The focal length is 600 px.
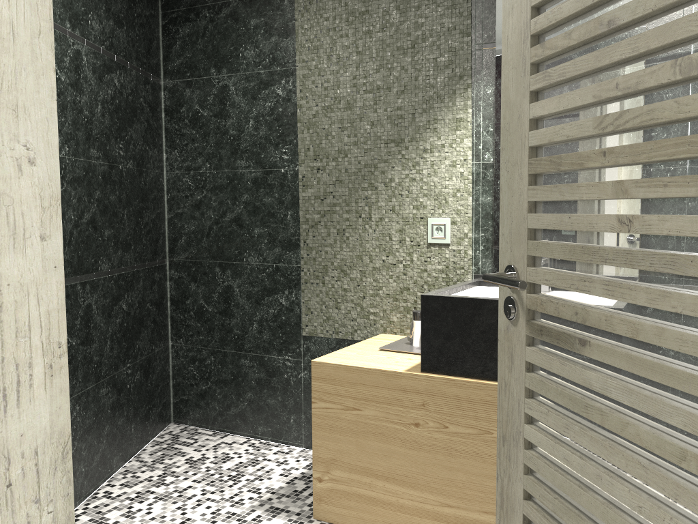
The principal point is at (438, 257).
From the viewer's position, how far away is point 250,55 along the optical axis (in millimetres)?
3452

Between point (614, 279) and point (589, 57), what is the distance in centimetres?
45

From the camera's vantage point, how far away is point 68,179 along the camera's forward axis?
107 inches

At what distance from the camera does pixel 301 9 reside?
329 centimetres

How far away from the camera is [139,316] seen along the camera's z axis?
3431 mm

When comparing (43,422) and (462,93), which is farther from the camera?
(462,93)

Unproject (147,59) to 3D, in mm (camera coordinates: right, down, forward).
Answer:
(-1724, -1177, 3534)

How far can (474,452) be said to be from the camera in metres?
2.35

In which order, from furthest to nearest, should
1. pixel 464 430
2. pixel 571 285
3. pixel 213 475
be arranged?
1. pixel 213 475
2. pixel 464 430
3. pixel 571 285

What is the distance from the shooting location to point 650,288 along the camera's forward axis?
1.07 metres

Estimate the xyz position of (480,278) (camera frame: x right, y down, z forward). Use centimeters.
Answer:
(21, 11, 298)

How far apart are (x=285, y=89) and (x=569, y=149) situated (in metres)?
2.45

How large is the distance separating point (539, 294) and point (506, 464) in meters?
0.49

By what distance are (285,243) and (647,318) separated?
8.74ft

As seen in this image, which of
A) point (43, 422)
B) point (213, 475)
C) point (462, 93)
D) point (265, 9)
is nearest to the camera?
point (43, 422)

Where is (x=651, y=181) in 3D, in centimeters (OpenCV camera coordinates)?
(38, -14, 107)

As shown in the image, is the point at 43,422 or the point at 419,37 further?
the point at 419,37

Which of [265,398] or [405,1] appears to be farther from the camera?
[265,398]

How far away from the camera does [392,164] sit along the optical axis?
10.3 feet

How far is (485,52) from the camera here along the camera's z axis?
289cm

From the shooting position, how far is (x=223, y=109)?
11.7 ft

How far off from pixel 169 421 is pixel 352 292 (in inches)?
65.0

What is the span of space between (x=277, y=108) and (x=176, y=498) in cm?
211
